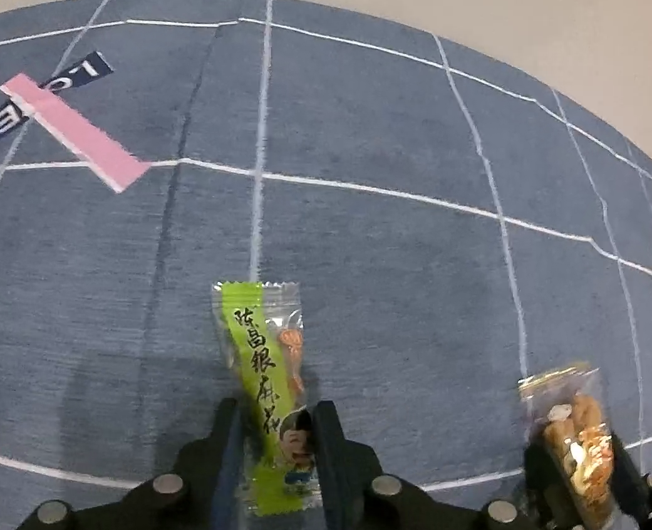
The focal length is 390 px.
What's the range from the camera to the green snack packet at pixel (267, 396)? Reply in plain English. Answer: Looking through the camera, the green snack packet at pixel (267, 396) is about 12 centimeters away.
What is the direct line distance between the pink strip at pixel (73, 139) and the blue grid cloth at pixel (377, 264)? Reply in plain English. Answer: A straight line from the pink strip at pixel (73, 139) to the blue grid cloth at pixel (377, 264) would be 15 centimeters long.
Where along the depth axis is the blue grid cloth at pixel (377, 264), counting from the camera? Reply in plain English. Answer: Relative to the camera, the blue grid cloth at pixel (377, 264) sits at a depth of 16 centimeters.
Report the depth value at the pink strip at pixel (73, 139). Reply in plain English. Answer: The depth of the pink strip at pixel (73, 139) is 14 centimeters.
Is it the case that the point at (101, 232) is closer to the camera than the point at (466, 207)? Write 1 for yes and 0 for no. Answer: 1
